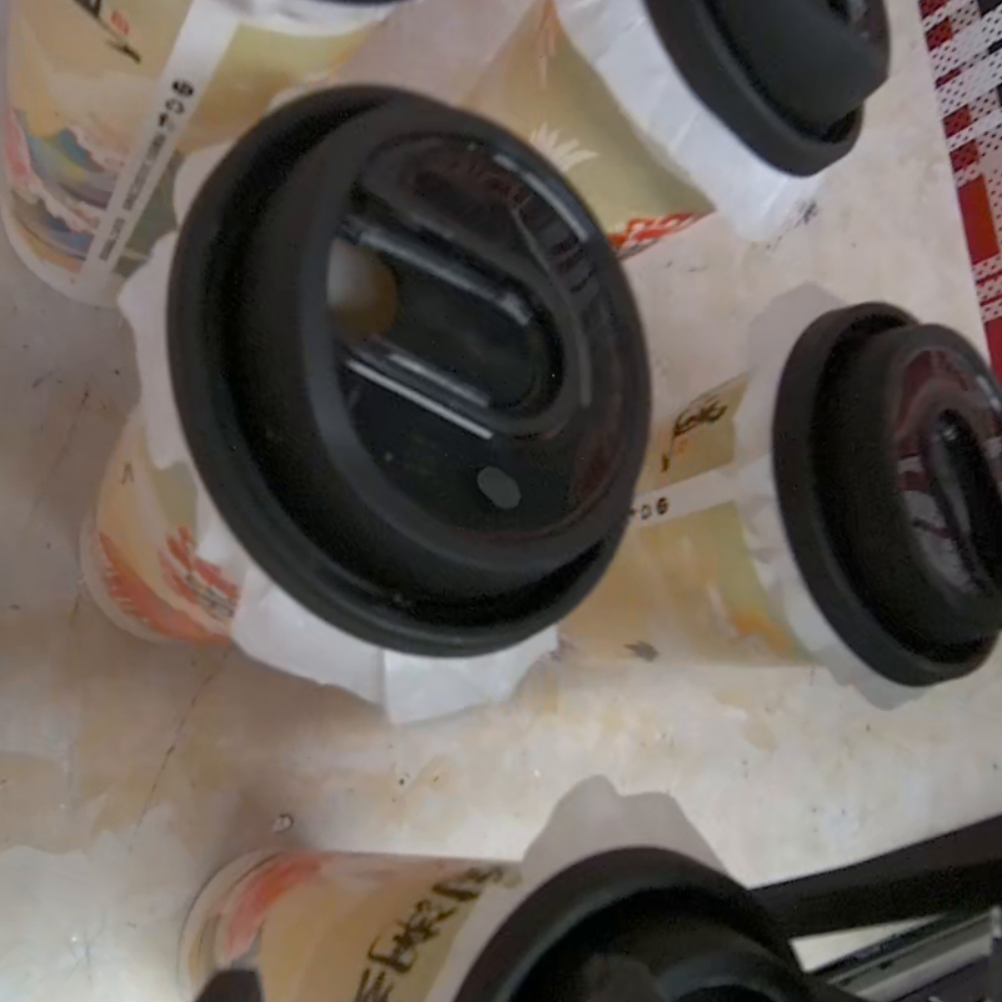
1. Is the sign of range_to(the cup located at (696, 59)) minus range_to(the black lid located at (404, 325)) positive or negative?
positive
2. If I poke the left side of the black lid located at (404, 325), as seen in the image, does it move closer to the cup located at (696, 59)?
yes
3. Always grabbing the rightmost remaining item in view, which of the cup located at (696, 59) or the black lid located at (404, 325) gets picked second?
the black lid
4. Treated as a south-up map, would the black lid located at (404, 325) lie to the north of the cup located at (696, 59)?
yes
